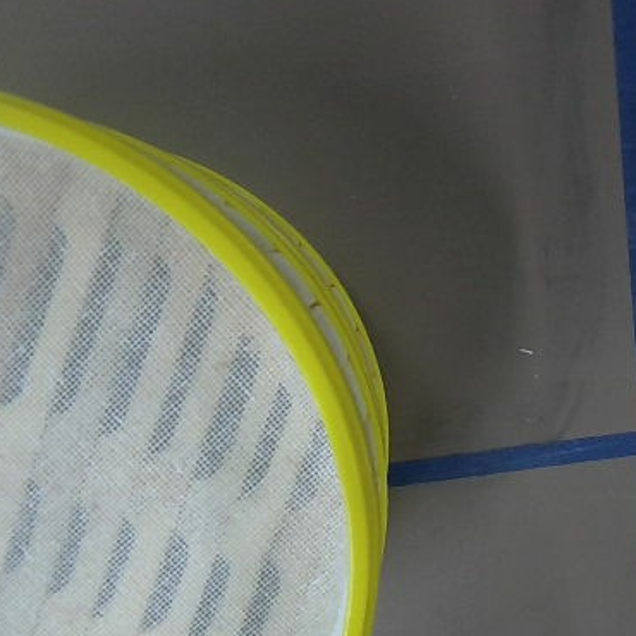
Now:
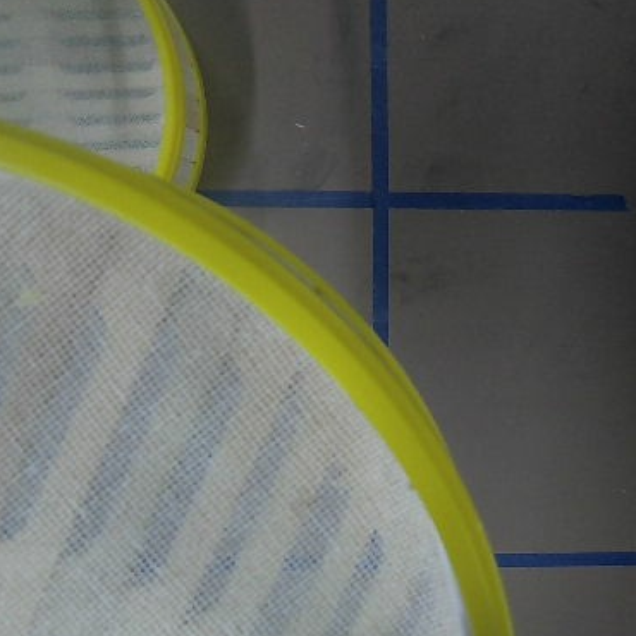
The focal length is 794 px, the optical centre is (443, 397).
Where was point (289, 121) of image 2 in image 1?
[509, 346]
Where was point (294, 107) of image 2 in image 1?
[516, 325]
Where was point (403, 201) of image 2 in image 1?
out of view
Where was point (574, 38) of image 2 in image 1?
out of view
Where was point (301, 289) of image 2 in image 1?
moved
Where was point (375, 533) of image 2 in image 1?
moved
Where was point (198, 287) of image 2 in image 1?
moved
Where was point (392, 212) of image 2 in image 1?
out of view
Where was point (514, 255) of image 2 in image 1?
out of view
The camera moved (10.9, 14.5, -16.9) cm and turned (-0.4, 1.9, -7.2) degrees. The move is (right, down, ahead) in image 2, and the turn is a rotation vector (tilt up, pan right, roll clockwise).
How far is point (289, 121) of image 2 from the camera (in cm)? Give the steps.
Match in image 1: (509, 346)
Lens distortion: small
Corrected for the turn = (509, 346) rotated by (0.4, -1.9, 7.2) degrees = (489, 348)
Parallax in y = 348 − 121 = 227 px
Pixels from centre = 348 − 397 = -49 px
Depth = (focal length × move down − pixels from centre × move ahead) ÷ parallax = (794 × 14.5 − (-49) × (-16.9)) ÷ 227 = (11513 − 828.1) ÷ 227 = 10684.9 ÷ 227 = 47.1 cm
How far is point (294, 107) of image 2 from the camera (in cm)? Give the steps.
Match in image 1: (516, 325)
Lens distortion: small
Corrected for the turn = (516, 325) rotated by (0.4, -1.9, 7.2) degrees = (498, 328)
Parallax in y = 328 − 107 = 221 px
Pixels from centre = 328 − 397 = -69 px
Depth = (focal length × move down − pixels from centre × move ahead) ÷ parallax = (794 × 14.5 − (-69) × (-16.9)) ÷ 221 = (11513 − 1166.1) ÷ 221 = 10346.9 ÷ 221 = 46.8 cm
